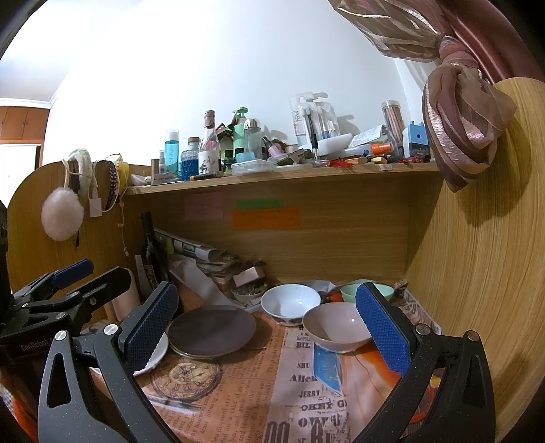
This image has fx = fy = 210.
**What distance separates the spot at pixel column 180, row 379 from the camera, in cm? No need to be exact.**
Depth: 27 centimetres.

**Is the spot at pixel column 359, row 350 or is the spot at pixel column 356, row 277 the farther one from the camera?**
The spot at pixel column 356, row 277 is deeper.

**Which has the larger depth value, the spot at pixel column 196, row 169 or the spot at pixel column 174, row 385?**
The spot at pixel column 196, row 169 is further away.

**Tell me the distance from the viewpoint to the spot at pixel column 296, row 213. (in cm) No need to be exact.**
59 centimetres or so.

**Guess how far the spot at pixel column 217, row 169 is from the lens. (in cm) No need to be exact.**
45 centimetres or so.

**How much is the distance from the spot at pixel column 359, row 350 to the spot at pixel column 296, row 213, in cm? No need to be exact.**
Looks like 39 centimetres.

